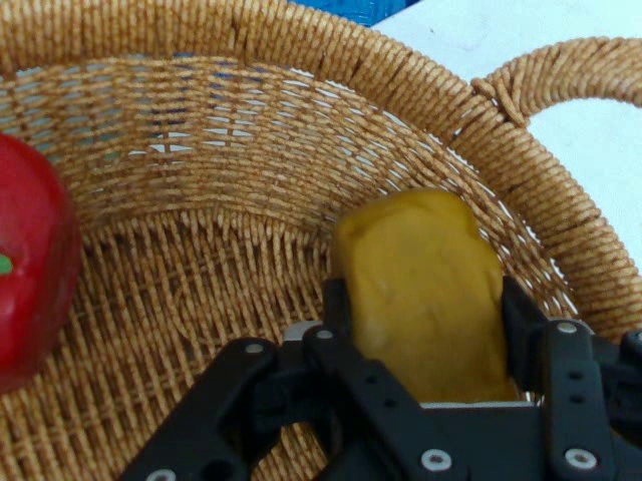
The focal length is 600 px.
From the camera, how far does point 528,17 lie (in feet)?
1.150

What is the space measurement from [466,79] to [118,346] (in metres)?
0.223

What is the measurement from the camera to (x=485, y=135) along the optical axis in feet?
0.639

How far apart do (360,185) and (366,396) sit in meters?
0.130

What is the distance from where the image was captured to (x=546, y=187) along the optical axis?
18.9 cm

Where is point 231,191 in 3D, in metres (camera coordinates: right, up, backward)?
(-0.035, 0.019, -0.235)

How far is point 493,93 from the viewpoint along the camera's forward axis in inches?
7.43

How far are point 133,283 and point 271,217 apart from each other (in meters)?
0.056

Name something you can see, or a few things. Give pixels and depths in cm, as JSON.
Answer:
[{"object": "red round fruit", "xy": [30, 282], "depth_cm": 15.7}, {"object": "basket wall", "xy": [351, 51], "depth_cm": 19.6}, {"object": "yellow-ochre lumpy vegetable", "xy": [426, 291], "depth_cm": 17.5}, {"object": "handle", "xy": [562, 75], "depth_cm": 17.5}]

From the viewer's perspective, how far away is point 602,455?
0.307ft

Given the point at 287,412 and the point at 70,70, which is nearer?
the point at 287,412

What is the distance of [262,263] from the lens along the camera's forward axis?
23.1 cm

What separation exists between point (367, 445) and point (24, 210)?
0.359 feet

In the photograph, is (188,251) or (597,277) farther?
(188,251)

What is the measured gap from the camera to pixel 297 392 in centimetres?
14.3

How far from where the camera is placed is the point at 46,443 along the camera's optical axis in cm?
19.4

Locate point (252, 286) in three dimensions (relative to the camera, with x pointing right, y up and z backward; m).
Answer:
(-0.026, -0.018, -0.228)

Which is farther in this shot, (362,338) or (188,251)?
(188,251)
